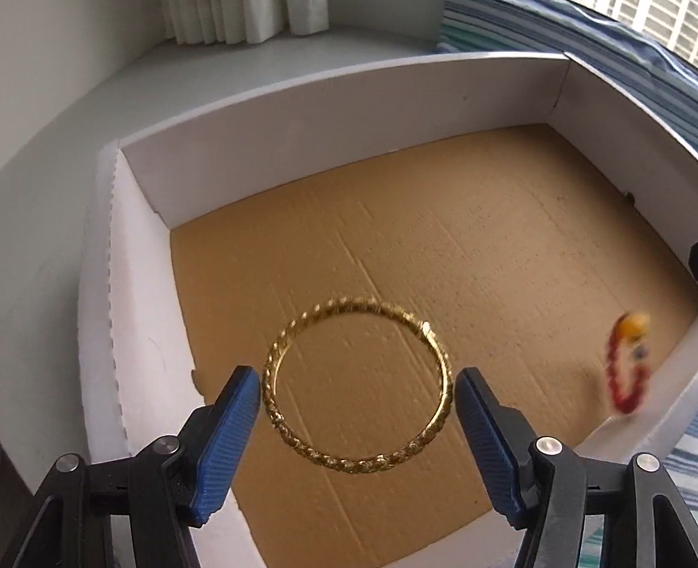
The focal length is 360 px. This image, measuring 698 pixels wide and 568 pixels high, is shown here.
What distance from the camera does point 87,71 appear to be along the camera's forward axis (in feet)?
1.54

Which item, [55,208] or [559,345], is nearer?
[559,345]

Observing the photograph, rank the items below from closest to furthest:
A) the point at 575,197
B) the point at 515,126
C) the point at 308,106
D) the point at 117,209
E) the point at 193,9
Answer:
the point at 117,209 < the point at 308,106 < the point at 575,197 < the point at 515,126 < the point at 193,9

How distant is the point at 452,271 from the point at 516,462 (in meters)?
0.20

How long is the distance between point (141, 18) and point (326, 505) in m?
0.85

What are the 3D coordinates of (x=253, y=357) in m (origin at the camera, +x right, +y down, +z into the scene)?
(-0.059, 0.046, 0.218)

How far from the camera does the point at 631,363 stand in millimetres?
196

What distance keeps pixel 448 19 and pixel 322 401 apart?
565 mm

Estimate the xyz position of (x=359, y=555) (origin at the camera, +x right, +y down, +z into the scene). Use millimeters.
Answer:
(5, 145, 156)

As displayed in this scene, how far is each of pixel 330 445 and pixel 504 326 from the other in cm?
13.4

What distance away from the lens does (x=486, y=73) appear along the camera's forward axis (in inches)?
11.04

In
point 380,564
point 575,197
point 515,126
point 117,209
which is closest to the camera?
point 380,564

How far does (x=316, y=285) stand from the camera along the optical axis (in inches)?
9.68

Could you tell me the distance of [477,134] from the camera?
34.3 centimetres

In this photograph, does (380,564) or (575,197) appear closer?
(380,564)

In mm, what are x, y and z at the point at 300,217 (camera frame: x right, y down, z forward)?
(-38, -51, 279)

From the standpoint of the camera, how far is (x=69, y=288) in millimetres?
255

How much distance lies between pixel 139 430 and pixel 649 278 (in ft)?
1.24

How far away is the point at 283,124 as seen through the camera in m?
0.25

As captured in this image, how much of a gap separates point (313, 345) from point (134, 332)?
11.0cm

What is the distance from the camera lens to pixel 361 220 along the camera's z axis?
0.28m

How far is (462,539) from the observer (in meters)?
0.14

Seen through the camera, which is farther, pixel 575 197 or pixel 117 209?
pixel 575 197
